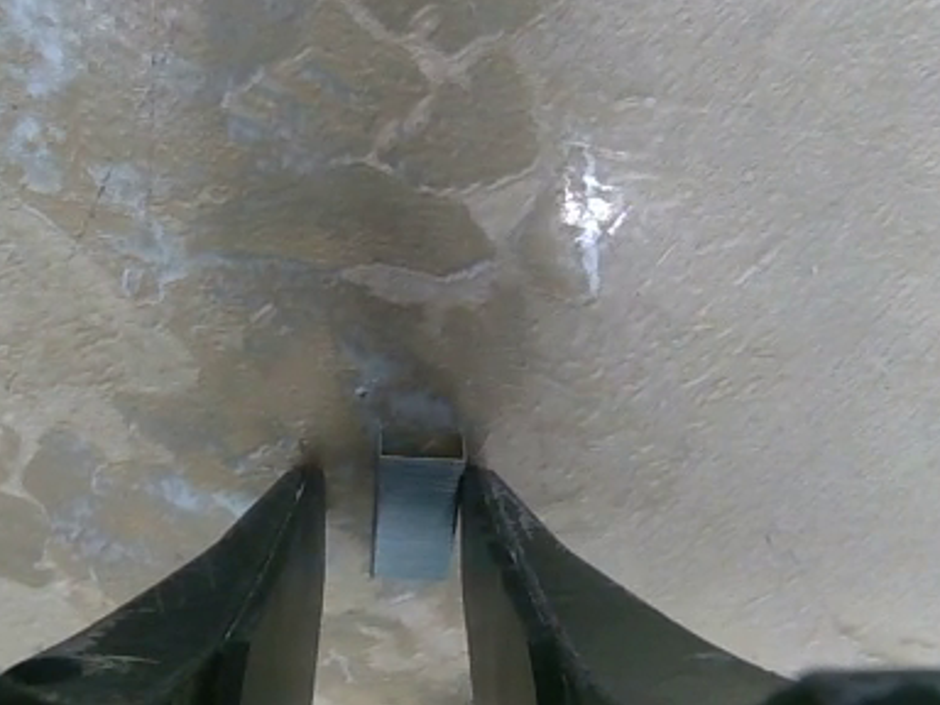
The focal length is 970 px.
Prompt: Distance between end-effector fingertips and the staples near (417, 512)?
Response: Measured from the fingertips, the staples near (417, 512) is 0.6 centimeters away.

